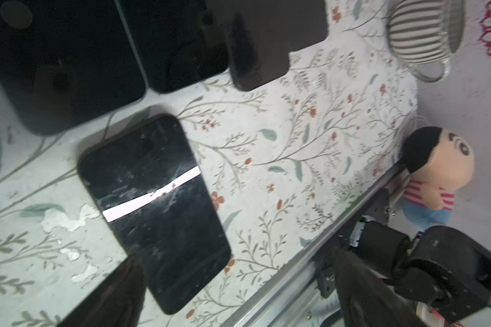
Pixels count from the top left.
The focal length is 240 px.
To give the striped mug more sideways clearance from the phone, which way should the striped mug be slid in the image, right or left? Right.
If the phone slid into the striped mug, which way would the striped mug get knocked from the camera's view, left or right? Right.
Sweeping your gaze down the frame from its upper edge, which would you notice first, the phone or the striped mug? The striped mug.
At a constant speed, which of the phone or the striped mug would the camera reach sooner if heading straight for it? The phone.
Printing this photo line by line beginning at the top, would the striped mug start printing later than the phone? No.
